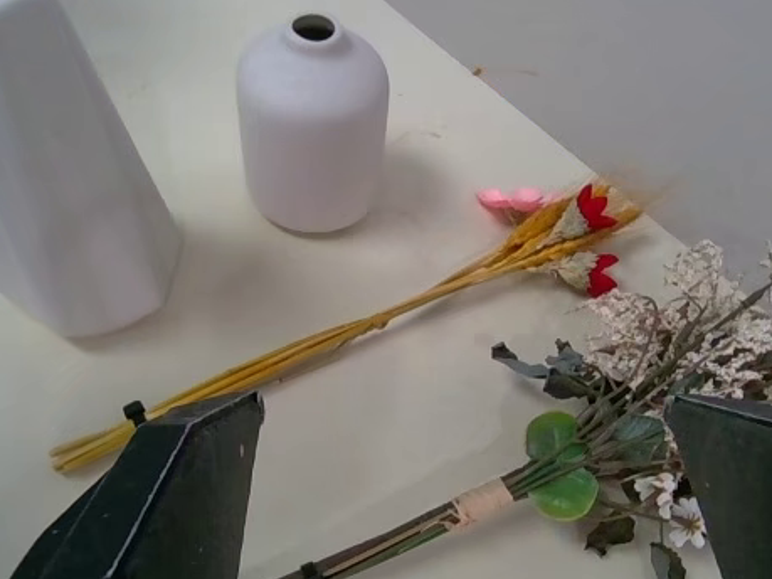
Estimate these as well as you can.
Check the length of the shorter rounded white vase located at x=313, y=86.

113 millimeters

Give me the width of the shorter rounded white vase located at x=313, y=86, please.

75 millimeters

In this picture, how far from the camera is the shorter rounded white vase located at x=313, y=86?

320 millimeters

